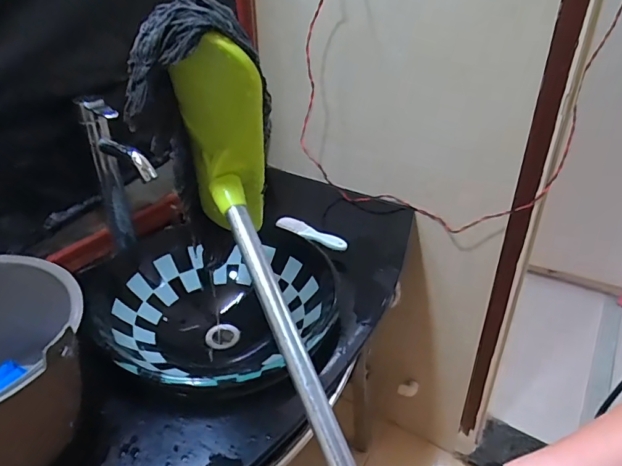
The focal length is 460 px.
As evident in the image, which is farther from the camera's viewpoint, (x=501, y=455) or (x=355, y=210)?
(x=501, y=455)

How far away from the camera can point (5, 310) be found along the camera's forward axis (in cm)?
60.0

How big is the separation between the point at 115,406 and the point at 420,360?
0.86 meters

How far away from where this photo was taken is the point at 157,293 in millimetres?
849

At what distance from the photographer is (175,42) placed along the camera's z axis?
368 mm

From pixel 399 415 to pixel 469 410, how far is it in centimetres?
19.6

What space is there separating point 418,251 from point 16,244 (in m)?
0.80

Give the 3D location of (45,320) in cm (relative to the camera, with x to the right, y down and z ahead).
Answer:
(-35.8, 11.9, 61.8)

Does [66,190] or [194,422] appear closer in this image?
[194,422]

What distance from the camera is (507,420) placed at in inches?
55.68

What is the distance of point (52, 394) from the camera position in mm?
566

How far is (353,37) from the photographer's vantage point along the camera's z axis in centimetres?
93.9

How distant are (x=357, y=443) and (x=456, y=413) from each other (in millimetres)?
309

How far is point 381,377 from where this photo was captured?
4.247ft

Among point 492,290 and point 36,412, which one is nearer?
point 36,412

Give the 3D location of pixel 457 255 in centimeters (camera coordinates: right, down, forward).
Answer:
(33.9, 5.2, 105.6)

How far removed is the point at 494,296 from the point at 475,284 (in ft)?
0.20

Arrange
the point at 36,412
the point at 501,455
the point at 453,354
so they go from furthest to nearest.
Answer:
the point at 501,455 > the point at 453,354 > the point at 36,412

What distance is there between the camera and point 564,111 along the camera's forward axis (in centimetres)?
79.2

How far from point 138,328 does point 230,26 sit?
56.3 cm

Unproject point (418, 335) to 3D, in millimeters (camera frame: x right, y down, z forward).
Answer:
(287, 274, 1226)

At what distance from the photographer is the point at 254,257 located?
0.48 m

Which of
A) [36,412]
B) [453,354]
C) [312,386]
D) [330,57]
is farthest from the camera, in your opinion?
[453,354]
